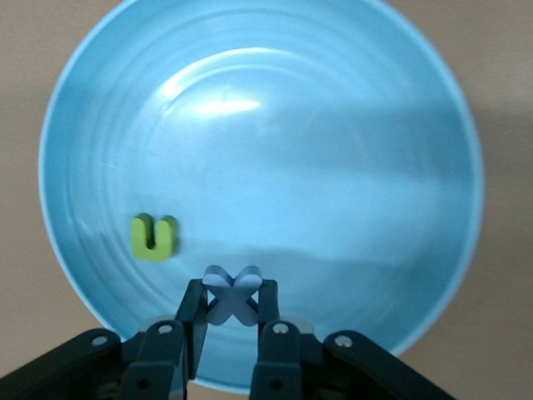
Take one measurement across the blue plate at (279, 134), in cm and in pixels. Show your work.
True size ≈ 19.4 cm
Edge pixels: (40, 141), (482, 166)
Apparent size = sqrt((482 - 40)^2 + (166 - 141)^2) = 443 px
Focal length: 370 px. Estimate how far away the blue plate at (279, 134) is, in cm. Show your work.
Depth = focal length * true size / apparent size = 370 * 19.4 / 443 = 16.2 cm
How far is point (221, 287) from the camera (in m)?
0.150
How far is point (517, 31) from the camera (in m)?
0.158
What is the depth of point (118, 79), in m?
0.179
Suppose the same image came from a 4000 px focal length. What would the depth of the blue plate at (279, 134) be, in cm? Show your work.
Depth = focal length * true size / apparent size = 4000 * 19.4 / 443 = 175.2 cm
